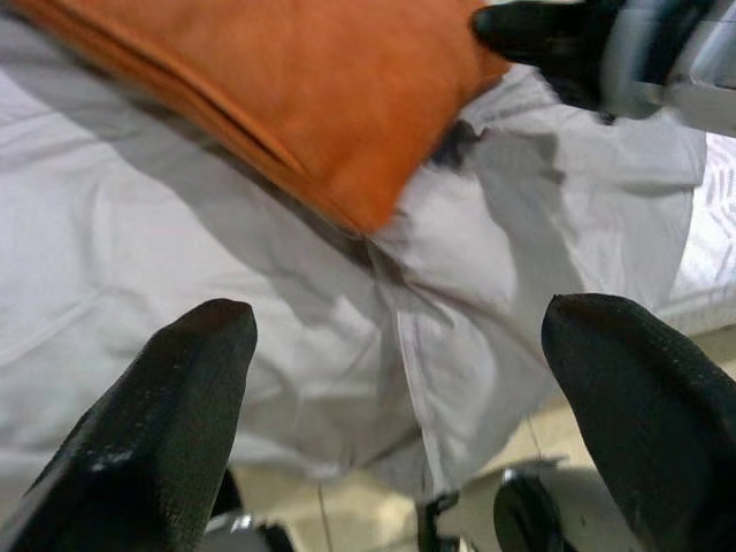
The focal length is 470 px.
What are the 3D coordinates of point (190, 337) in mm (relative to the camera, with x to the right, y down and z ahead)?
(-29, 10, 77)

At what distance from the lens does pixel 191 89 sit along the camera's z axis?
21.7 cm

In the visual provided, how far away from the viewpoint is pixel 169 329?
0.266 ft

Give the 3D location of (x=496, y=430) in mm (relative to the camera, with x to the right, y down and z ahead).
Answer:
(88, 107, 321)

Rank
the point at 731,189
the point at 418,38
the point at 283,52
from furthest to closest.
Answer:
the point at 731,189 > the point at 418,38 > the point at 283,52

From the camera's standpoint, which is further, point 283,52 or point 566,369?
point 283,52

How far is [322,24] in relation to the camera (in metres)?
0.228

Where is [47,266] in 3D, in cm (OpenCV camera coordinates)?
(-17.7, -0.6, 25.6)

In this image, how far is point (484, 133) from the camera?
0.352 metres

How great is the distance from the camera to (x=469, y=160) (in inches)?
13.24

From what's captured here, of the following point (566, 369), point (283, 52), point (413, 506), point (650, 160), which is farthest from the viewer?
point (413, 506)

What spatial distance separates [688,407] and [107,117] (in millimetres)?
328

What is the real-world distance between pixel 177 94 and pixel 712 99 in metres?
0.235

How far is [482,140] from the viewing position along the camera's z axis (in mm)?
347

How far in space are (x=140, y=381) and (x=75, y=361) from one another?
232 millimetres

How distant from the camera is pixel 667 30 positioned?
0.201 m

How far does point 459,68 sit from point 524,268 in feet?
0.411

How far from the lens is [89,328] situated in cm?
25.7

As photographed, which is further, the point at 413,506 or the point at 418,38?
the point at 413,506

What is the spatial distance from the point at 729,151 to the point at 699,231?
4.44 inches

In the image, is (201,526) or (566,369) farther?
(566,369)

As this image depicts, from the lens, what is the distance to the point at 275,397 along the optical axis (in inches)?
12.24

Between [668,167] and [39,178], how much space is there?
1.402ft
